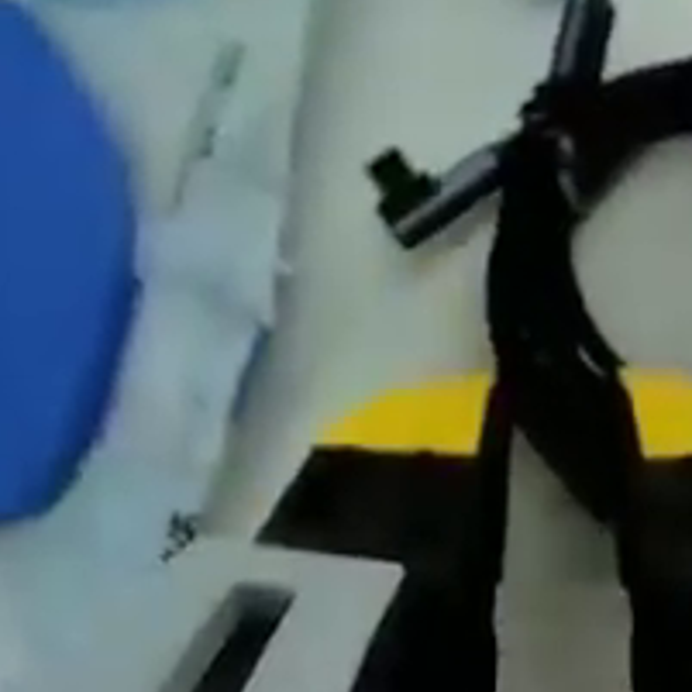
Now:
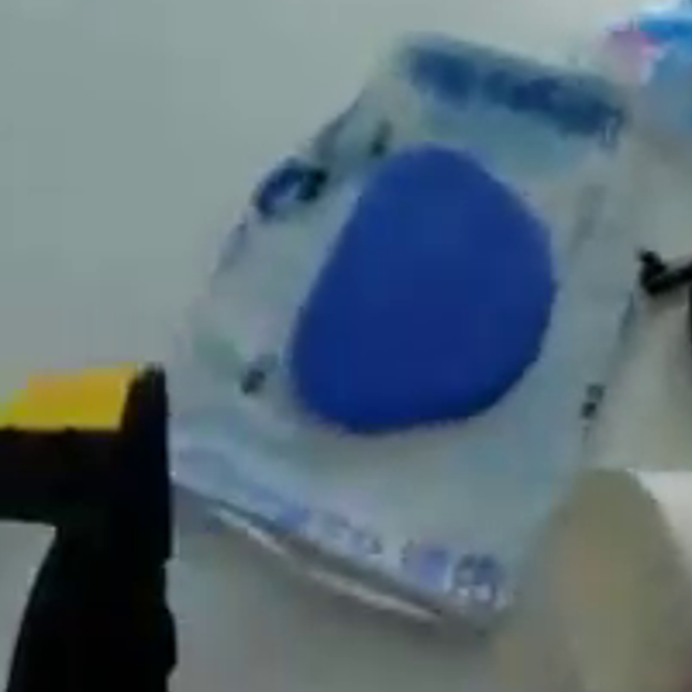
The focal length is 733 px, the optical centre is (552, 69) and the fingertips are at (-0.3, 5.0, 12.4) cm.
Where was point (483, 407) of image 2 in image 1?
[34, 514]
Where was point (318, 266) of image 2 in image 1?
out of view
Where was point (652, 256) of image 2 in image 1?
[396, 162]
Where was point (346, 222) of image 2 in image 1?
out of view
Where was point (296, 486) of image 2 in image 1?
out of view
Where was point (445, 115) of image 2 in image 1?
out of view
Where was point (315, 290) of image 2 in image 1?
out of view
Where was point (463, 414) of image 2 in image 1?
[8, 521]
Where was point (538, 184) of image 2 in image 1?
[132, 50]
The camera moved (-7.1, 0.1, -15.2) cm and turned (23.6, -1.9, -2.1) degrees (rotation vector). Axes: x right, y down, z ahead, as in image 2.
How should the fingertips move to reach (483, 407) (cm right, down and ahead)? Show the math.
Match in image 1: (34, 514)
Lens distortion: too large to triangulate
Depth by eye ≈ 20.2 cm
Right of the camera ≈ -2.0 cm
Down from the camera ≈ 10.1 cm
Offset = (right, down, depth) - fingertips = (-2.0, 10.1, 20.2) - (-0.3, 5.0, 12.4) = (-1.7, 5.1, 7.8) cm
Between the fingers? no
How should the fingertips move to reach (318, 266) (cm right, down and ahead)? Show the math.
Match in image 1: out of view, so can't triangulate
Depth by eye ≈ 22.5 cm
Right of the camera ≈ -7.6 cm
Down from the camera ≈ 6.4 cm
Offset = (right, down, depth) - fingertips = (-7.6, 6.4, 22.5) - (-0.3, 5.0, 12.4) = (-7.3, 1.4, 10.1) cm
Between the fingers? no
